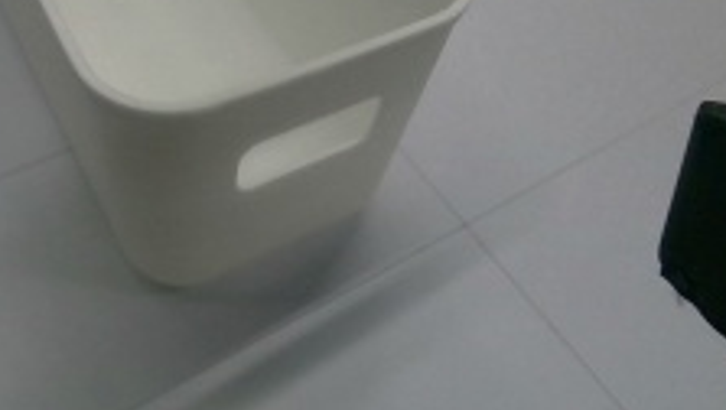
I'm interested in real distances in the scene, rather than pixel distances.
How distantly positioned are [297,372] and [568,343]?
0.085m

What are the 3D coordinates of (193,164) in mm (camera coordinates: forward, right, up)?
(154, -38, 9)

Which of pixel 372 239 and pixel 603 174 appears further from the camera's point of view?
pixel 603 174

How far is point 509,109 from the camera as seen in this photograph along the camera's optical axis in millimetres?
281

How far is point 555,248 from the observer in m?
0.248

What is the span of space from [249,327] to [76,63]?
0.338ft

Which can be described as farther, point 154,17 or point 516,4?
point 516,4

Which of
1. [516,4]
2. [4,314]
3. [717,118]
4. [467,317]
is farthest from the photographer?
[516,4]

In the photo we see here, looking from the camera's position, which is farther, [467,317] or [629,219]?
[629,219]

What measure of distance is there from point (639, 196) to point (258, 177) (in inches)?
6.00

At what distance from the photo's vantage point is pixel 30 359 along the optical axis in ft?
0.635

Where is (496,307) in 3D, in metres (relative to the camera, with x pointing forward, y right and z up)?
(0.232, 0.041, -0.032)

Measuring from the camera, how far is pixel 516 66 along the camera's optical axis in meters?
0.294

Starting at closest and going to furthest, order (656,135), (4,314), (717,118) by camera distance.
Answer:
(717,118)
(4,314)
(656,135)

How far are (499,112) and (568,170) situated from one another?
33 mm

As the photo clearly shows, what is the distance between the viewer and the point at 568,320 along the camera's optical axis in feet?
0.769

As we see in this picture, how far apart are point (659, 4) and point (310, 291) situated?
0.707 ft

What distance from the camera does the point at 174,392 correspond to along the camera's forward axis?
7.76 inches

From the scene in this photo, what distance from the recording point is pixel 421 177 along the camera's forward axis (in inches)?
10.04

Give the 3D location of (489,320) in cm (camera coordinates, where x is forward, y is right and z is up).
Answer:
(22.9, 3.9, -3.6)

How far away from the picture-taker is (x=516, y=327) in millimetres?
229

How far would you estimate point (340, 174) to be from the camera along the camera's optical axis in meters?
0.203

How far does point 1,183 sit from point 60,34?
10.4 centimetres
